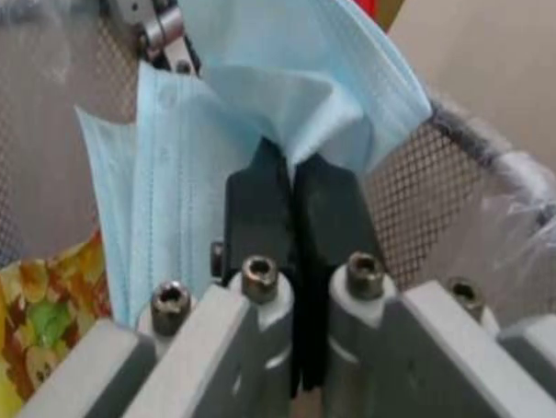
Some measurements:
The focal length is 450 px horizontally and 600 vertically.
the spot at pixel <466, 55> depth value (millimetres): 1012
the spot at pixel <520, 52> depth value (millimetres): 956
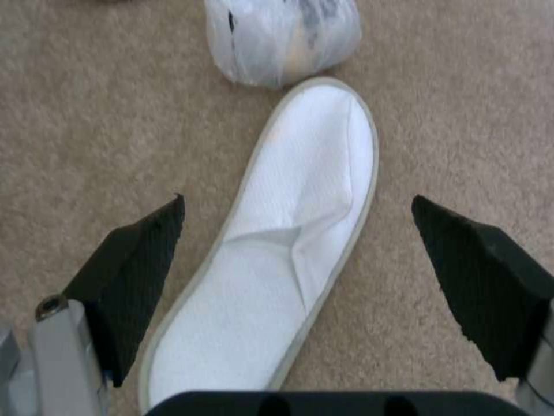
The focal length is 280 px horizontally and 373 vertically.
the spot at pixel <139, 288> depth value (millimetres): 88
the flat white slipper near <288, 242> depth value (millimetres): 222
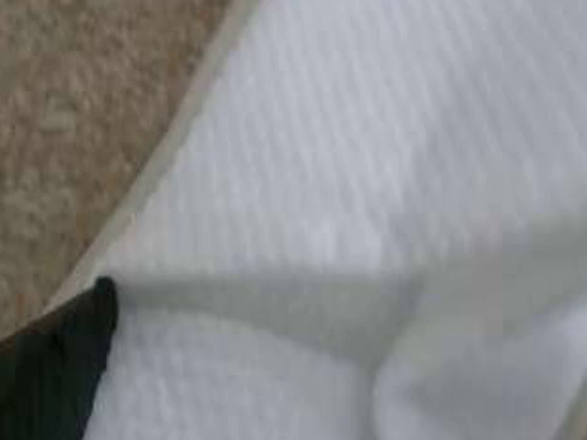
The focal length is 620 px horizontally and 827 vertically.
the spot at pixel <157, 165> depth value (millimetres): 143
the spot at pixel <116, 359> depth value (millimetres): 130
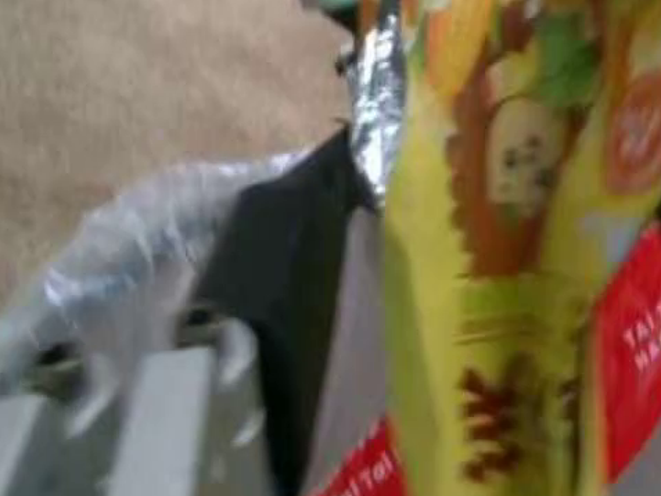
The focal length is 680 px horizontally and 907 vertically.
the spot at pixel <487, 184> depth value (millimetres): 103
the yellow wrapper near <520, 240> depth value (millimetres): 104
